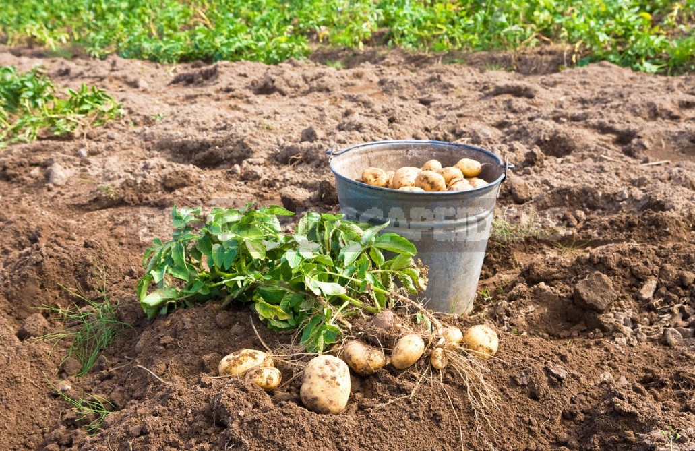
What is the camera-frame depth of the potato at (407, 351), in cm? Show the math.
Opposite edges: (407, 334), (407, 368)
Actual size across the view ≈ 11.7 cm
Size in pixels = 368 − 334 = 34 px
Focal length ≈ 610 px
Depth = focal length × actual size / size in pixels = 610 × 11.7 / 34 = 209.9 cm
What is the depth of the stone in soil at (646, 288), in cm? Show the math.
Opposite edges: (651, 279), (642, 300)
Actual size across the view ≈ 10.9 cm
Size in pixels = √((651 − 642)² + (300 − 279)²) = 23 px
Depth = focal length × actual size / size in pixels = 610 × 10.9 / 23 = 289.1 cm
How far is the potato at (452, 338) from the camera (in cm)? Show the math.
Opposite edges: (452, 326), (452, 348)
Actual size across the view ≈ 8.3 cm
Size in pixels = 348 − 326 = 22 px
Depth = focal length × actual size / size in pixels = 610 × 8.3 / 22 = 230.1 cm
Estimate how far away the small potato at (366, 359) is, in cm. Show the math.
Opposite edges: (341, 357), (385, 357)
Actual size across the view ≈ 15.4 cm
Size in pixels = 385 − 341 = 44 px
Depth = focal length × actual size / size in pixels = 610 × 15.4 / 44 = 213.5 cm
